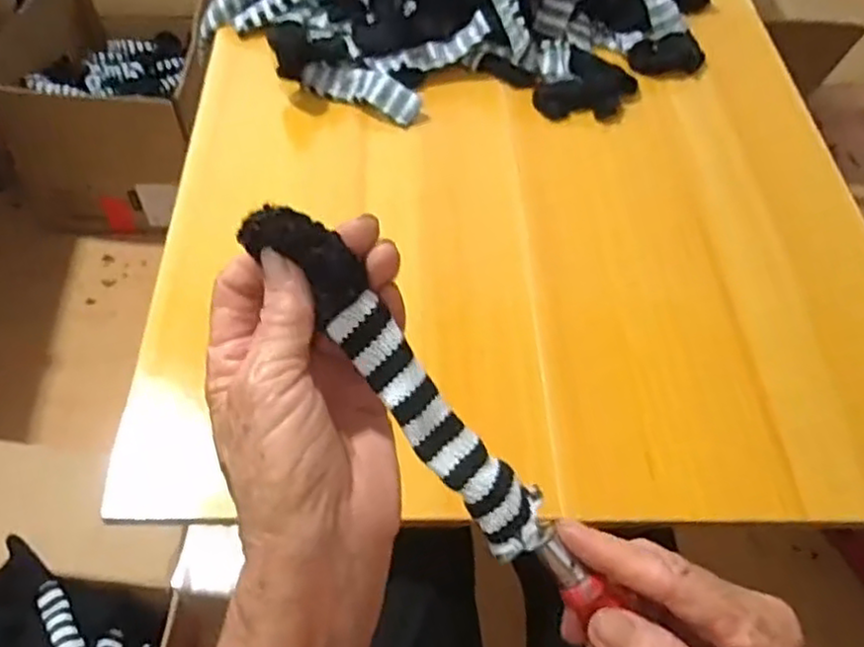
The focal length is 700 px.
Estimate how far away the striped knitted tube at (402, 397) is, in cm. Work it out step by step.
Endpoints: (263, 206), (541, 545)
Actual size ≈ 16.8 cm
Size in the image = √((541 - 263)² + (545 - 206)²) = 438 px
Depth = focal length · actual size / size in the image = 700 · 16.8 / 438 = 26.8 cm
